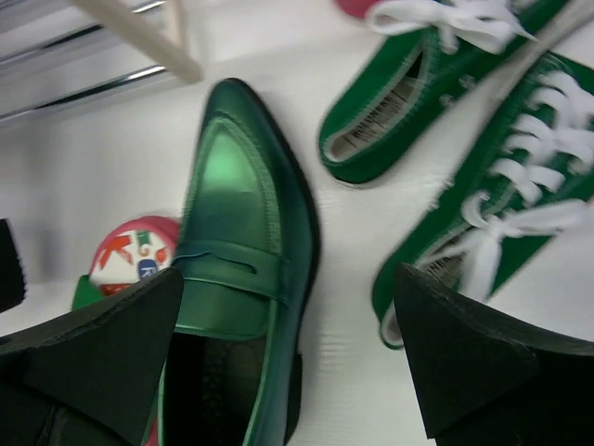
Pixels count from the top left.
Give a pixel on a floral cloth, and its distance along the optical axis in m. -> Can't see any floral cloth
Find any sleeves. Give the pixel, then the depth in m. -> No sleeves visible
The spot at (280, 226) — depth? In m, please. Just the number. -> 0.263
Find any sneakers and give the pixel. -> (501, 185)
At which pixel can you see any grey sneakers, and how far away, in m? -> Grey sneakers not visible
